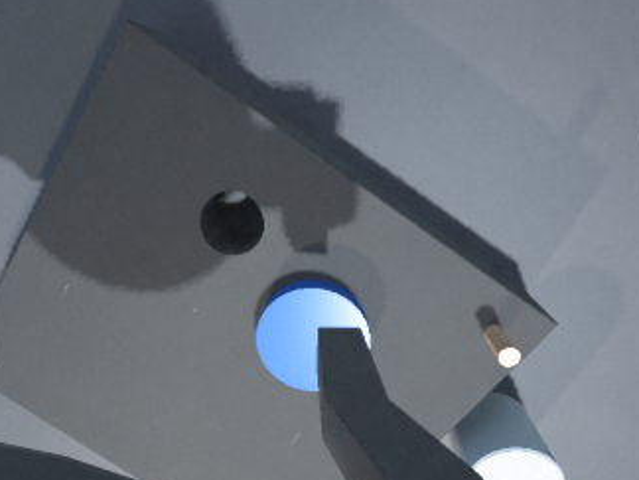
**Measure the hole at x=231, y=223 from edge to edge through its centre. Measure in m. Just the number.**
0.020

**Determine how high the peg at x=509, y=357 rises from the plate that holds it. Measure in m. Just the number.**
0.015

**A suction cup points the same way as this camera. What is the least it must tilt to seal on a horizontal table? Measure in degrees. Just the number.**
15

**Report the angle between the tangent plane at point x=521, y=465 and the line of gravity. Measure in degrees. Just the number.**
90

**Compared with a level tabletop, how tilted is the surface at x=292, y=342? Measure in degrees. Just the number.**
0

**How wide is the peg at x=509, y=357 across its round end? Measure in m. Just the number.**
0.005

